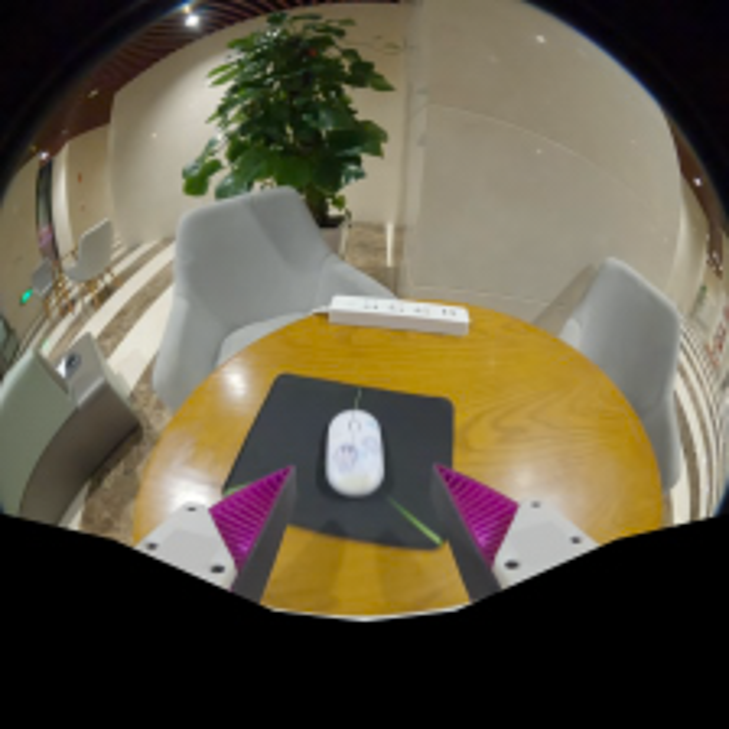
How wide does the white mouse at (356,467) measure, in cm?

5.8 cm

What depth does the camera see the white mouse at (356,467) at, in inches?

10.8 in

